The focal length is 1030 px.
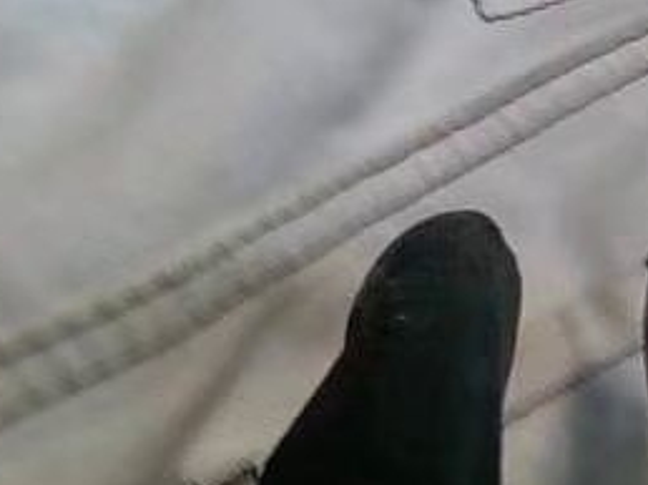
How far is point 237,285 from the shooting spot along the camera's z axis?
11.4 centimetres

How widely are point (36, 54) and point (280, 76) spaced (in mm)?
27

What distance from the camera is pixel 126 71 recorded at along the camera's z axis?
0.120 meters

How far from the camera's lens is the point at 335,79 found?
0.127 metres

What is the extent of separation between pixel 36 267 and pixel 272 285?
0.079 ft

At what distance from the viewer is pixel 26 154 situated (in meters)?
0.114

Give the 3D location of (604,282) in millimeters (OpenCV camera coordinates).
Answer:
(34, 5, 123)

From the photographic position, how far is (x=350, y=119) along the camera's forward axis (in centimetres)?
12.6

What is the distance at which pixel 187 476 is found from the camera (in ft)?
0.351

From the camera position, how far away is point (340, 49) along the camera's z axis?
129mm

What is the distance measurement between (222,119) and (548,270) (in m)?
0.043

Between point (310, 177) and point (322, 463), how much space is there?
5.8 centimetres

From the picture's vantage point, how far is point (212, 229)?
0.115 m

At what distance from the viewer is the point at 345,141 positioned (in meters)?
0.124

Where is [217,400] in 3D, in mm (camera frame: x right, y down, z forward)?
(-11, 17, 111)

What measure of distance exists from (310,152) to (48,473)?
45 mm

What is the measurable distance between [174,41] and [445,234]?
50 mm

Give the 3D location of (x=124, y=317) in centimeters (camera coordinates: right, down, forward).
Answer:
(-2.0, 0.8, 11.0)
